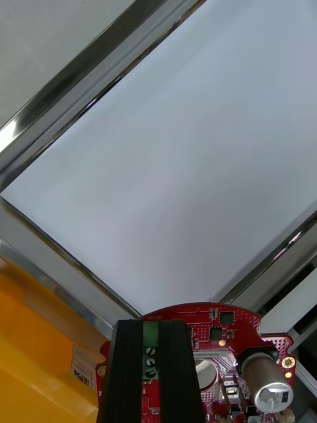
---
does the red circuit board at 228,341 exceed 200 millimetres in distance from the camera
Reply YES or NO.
NO.
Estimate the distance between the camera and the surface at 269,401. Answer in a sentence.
It's about 107 millimetres away.
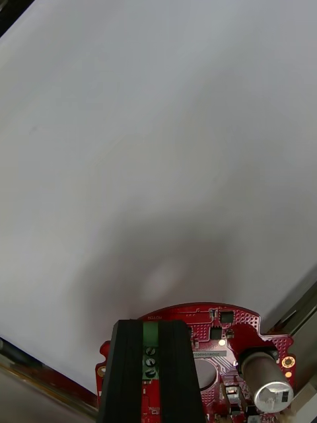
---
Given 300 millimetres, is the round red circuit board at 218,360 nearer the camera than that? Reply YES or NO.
YES.
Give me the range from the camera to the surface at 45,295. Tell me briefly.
Somewhere near 131 millimetres.
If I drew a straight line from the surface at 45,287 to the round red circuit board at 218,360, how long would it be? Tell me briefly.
About 91 millimetres apart.
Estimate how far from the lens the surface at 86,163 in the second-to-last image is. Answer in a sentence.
It's roughly 204 millimetres from the lens.
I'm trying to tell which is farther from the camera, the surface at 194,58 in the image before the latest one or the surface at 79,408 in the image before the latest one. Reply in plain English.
Looks like the surface at 194,58 in the image before the latest one.
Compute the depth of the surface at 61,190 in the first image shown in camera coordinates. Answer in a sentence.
It's about 204 millimetres away.
